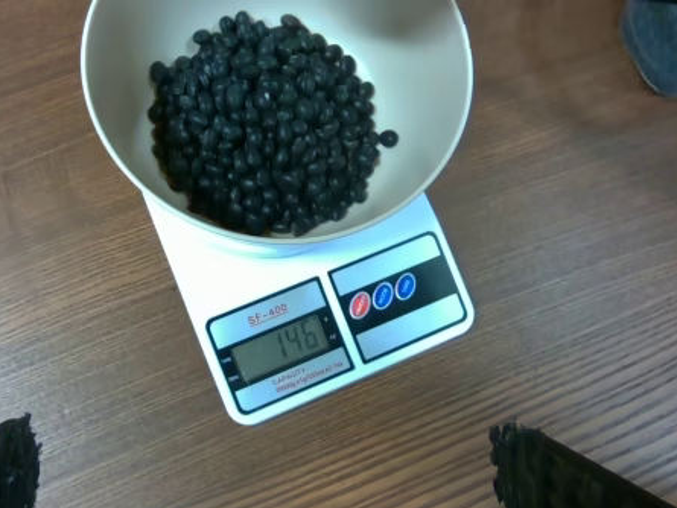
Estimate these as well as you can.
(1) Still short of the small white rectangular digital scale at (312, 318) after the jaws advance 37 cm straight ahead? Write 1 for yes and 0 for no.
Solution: 0
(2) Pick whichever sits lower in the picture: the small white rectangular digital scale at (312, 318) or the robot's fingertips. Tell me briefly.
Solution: The robot's fingertips are lower in the picture.
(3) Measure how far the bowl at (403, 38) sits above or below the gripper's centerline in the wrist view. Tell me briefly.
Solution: Just 7.0 cm up.
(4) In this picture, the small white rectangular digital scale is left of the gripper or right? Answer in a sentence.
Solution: For the small white rectangular digital scale, it's right.
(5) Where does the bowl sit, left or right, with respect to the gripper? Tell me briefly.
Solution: Easy: right.
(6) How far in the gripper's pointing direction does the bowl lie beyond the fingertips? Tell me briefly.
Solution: Roughly 20.9 cm ahead of the tips.
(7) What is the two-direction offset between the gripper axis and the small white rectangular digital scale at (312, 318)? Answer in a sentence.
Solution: The gripper should go 1.9 cm right and 7.0 cm down.
